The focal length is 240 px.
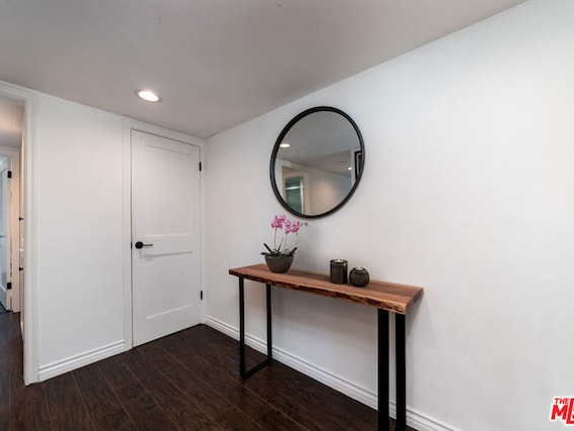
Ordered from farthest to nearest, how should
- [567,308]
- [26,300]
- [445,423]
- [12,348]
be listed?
[12,348]
[26,300]
[445,423]
[567,308]

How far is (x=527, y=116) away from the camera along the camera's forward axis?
3.79ft

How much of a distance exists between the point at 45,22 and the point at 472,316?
8.47 ft

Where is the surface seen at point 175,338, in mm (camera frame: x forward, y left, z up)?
(2415, 1157, -1263)

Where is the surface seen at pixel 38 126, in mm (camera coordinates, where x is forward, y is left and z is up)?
(1738, 1893, 675)

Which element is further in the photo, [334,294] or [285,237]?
[285,237]

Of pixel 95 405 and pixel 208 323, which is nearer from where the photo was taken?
pixel 95 405

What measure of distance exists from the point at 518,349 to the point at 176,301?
269 cm

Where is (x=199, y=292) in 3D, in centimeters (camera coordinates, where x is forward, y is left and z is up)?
(279, 105, -91)

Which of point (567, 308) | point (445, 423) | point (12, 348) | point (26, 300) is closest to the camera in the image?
point (567, 308)

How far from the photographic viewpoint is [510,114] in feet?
3.90

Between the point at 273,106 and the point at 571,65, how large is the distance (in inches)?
66.5

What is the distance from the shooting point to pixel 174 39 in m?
1.28

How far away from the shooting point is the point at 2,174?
3.46 m

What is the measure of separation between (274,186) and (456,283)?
4.65ft

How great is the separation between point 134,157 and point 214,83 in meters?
1.18

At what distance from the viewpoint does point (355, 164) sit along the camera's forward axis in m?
1.67

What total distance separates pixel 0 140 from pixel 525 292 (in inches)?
199

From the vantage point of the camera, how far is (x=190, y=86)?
1.73 m

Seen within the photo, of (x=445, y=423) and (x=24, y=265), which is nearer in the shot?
(x=445, y=423)

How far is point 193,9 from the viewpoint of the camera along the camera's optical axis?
1099 millimetres

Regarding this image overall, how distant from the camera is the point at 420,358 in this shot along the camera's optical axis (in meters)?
1.41

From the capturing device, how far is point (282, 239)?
2.09 m
